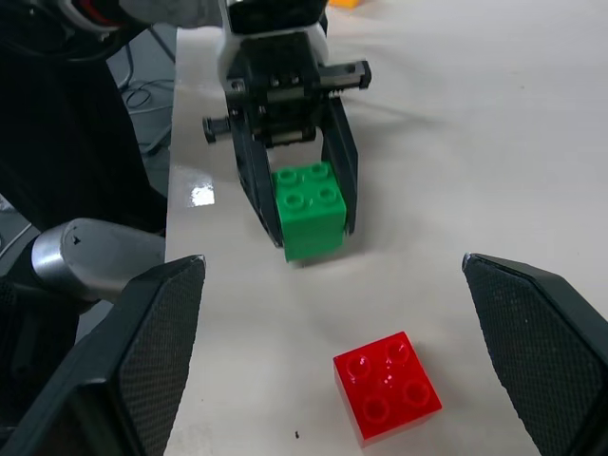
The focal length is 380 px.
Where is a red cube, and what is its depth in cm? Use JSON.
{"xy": [387, 385], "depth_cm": 13.3}
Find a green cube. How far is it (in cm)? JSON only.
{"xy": [310, 208], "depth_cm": 17.0}
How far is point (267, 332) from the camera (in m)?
0.18
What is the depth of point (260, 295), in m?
0.20
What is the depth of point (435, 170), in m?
0.23
